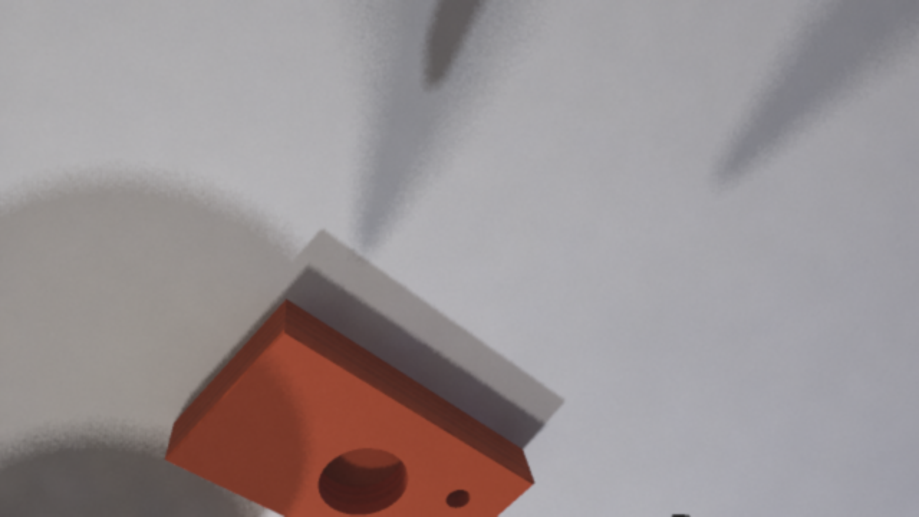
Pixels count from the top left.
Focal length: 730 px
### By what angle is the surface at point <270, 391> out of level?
0 deg

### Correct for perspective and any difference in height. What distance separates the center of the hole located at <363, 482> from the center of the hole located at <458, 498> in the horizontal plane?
2.5 cm

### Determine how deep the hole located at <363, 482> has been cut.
1.0 cm

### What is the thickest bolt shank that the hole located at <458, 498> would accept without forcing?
0.6 cm

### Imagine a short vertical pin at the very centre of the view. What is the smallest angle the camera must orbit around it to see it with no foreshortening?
60 deg

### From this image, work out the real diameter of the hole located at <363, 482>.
2.2 cm

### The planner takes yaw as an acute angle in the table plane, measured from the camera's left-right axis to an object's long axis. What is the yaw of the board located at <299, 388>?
43 deg

